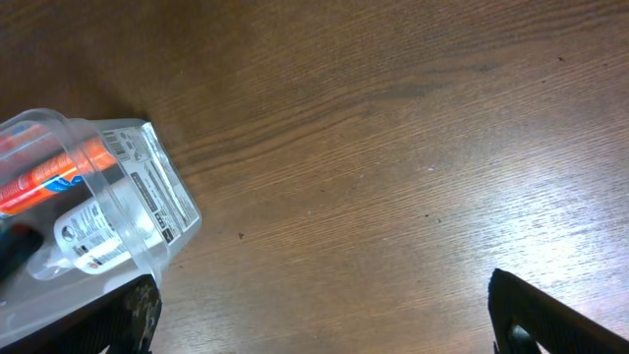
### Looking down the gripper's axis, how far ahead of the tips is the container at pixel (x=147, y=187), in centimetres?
About 13.4 cm

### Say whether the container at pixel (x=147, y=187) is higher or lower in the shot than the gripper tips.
Higher

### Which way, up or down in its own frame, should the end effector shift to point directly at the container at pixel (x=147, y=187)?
Down

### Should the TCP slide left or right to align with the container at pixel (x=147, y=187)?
Left

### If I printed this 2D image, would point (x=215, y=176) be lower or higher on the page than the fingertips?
Higher

